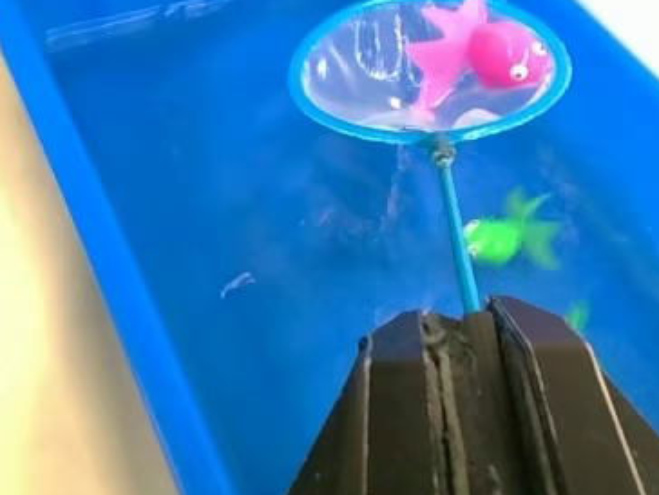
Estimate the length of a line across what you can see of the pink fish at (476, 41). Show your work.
True size ≈ 3.6 cm
Edge pixels: (410, 57), (528, 29)
Size in the image = √((528 − 410)² + (57 − 29)²) = 121 px
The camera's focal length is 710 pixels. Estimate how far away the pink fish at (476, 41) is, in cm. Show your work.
Depth = focal length × true size / size in the image = 710 × 3.6 / 121 = 21.1 cm
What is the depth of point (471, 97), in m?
0.201
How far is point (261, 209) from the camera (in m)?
0.253
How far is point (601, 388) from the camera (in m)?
0.069
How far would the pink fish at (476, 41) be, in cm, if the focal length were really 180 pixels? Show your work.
Depth = focal length × true size / size in the image = 180 × 3.6 / 121 = 5.4 cm
